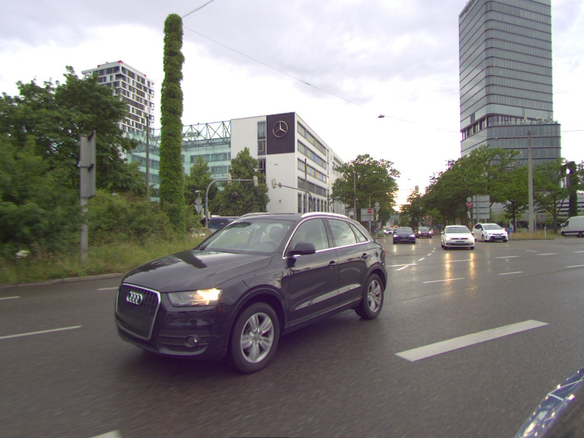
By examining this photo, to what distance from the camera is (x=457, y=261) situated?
13.9 meters

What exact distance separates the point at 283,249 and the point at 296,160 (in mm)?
64745

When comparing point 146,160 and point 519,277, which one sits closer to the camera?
point 519,277

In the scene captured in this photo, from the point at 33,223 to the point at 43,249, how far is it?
83 cm

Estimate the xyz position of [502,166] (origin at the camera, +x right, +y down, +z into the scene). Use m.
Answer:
(30.28, -7.39, 54.54)

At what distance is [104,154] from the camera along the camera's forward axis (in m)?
24.8

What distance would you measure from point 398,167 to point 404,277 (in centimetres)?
6207

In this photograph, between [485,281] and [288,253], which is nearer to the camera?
[288,253]

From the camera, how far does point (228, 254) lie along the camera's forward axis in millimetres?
4122

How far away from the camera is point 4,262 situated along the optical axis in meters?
9.02

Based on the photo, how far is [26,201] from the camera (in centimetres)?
964

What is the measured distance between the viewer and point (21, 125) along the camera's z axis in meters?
23.3

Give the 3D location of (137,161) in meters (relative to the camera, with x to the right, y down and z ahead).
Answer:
(-31.80, -11.39, 72.48)

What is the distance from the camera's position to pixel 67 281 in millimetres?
9222

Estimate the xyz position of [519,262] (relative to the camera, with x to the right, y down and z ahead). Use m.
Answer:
(7.76, 1.44, 12.97)

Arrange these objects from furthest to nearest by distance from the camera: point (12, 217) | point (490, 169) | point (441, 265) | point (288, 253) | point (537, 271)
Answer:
point (490, 169) > point (441, 265) > point (537, 271) > point (12, 217) > point (288, 253)

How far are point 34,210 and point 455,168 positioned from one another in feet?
194

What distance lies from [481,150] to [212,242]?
60.0m

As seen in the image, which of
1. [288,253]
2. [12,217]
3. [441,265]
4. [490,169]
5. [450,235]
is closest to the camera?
[288,253]

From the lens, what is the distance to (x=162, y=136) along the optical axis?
1768 centimetres

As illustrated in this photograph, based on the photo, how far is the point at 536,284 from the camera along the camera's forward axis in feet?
28.0

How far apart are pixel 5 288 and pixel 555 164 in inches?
3078

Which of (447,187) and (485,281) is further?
(447,187)
